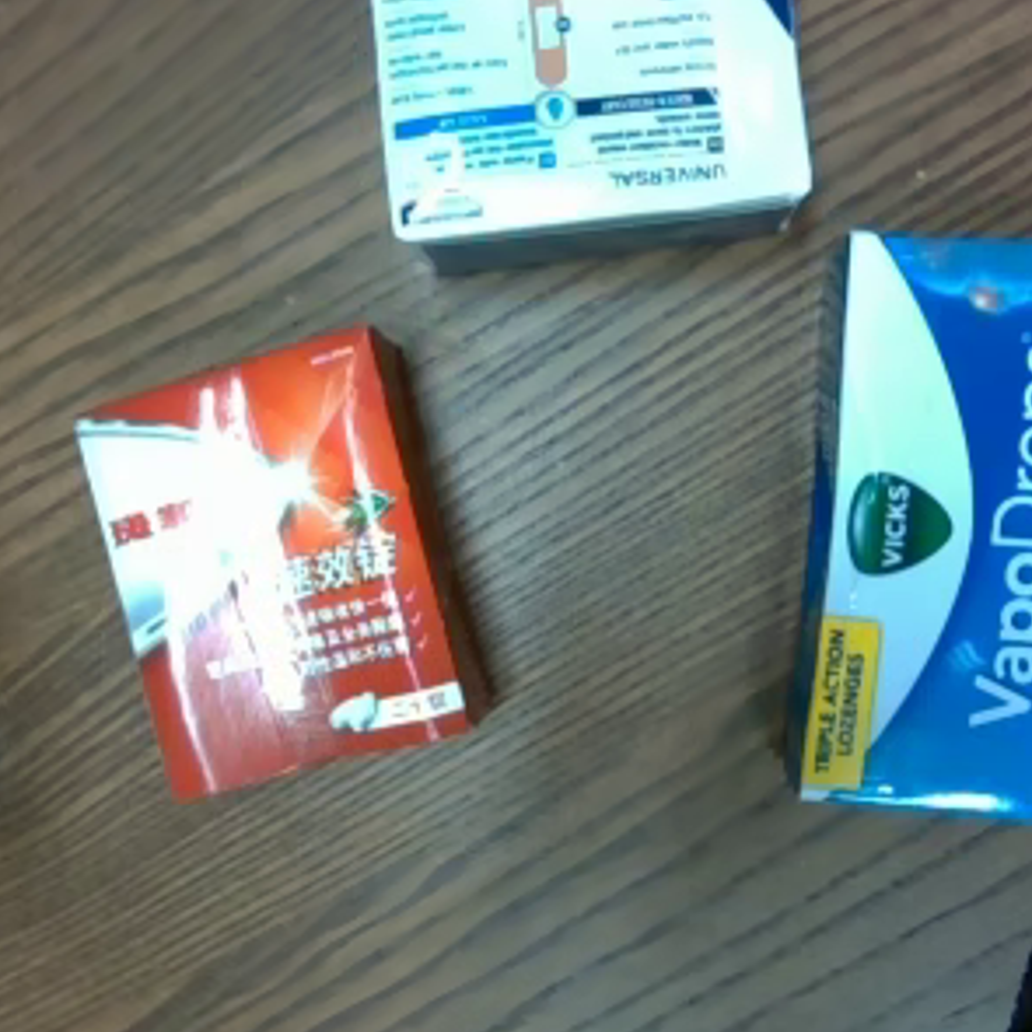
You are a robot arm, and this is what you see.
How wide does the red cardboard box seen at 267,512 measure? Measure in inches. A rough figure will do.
Approx. 3 inches
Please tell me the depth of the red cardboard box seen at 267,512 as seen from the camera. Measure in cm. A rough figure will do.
Approx. 24 centimetres
